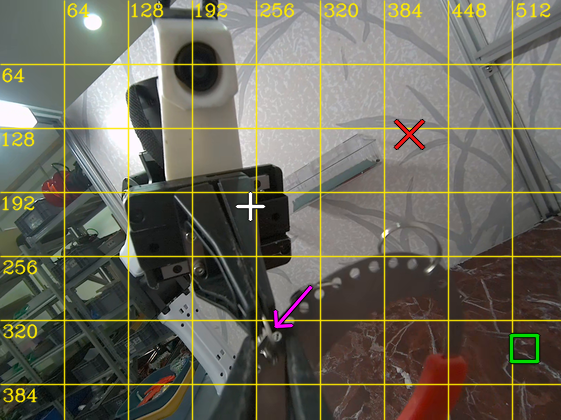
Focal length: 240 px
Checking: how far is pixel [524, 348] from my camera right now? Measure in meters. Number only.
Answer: 0.396
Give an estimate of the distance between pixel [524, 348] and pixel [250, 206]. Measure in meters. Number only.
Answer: 0.527
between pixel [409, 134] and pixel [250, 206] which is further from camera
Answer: pixel [409, 134]
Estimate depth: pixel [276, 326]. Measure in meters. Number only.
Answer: 0.089
